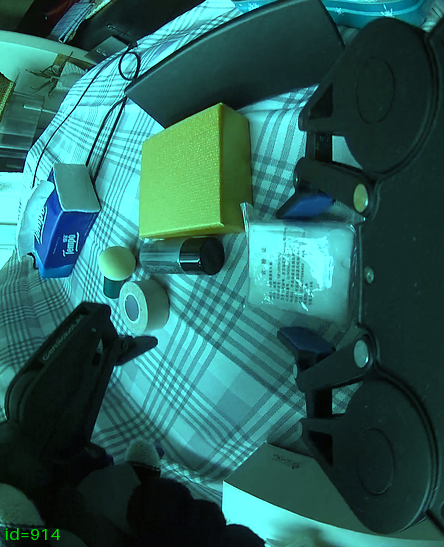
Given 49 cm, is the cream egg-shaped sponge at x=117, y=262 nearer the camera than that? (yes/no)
Yes.
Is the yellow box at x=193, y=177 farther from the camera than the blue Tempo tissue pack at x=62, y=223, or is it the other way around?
The blue Tempo tissue pack.
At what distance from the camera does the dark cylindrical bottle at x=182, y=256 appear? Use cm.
18.4 cm.
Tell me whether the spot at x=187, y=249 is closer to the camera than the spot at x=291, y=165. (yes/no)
No.
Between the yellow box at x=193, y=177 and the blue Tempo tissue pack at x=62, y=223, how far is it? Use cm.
22.6 cm.
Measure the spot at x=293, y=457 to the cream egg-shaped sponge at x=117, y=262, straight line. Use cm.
22.7 cm.
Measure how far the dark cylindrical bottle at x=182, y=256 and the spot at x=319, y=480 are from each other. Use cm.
18.0 cm.
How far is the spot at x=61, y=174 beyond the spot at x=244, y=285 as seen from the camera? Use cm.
11.3 cm.
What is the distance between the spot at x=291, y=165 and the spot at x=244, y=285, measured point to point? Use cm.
8.7 cm.
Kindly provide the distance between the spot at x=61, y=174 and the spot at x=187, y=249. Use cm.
25.6 cm.
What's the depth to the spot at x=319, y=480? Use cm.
12.0 cm.
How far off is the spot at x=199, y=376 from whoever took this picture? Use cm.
21.4 cm.
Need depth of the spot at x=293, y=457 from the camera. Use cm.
14.7 cm.
